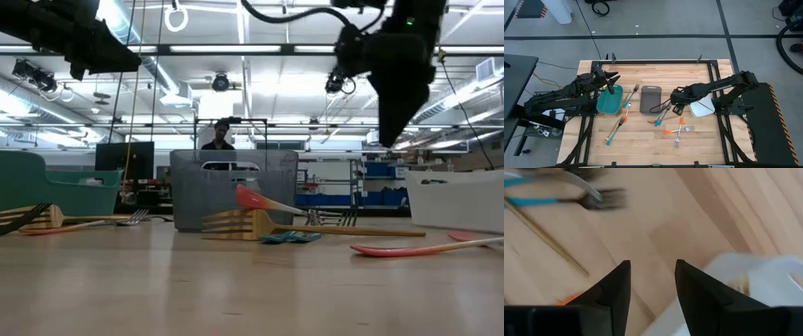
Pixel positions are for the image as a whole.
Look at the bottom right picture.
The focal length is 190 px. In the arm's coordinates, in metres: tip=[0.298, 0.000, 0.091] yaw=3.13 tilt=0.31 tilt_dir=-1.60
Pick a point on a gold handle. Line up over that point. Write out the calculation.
Gold handle: pixel (542, 237)
Where the gripper would land: (646, 246)
Offset right in the picture ≈ -0.116 m
Offset up in the picture ≈ 0.012 m
Picture right, in the arm's axes = (cos(yaw), sin(yaw)) = (cos(3.13), sin(3.13)) = (-1.000, 0.012)
Picture up, in the arm's axes = (-sin(yaw), cos(yaw)) = (-0.012, -1.000)
Move = offset right * picture right + offset up * picture up = -0.116 * (-1.000, 0.012) + 0.012 * (-0.012, -1.000) = (0.116, -0.013) m
Target = tip + move = (0.298, 0.000) + (0.116, -0.013) = (0.414, -0.013) m
Length of the move = sqrt(0.116^2 + (-0.013)^2) = 0.117 m
Lined up before the move (within 0.02 m)? 0.117 >= 0.02, so no
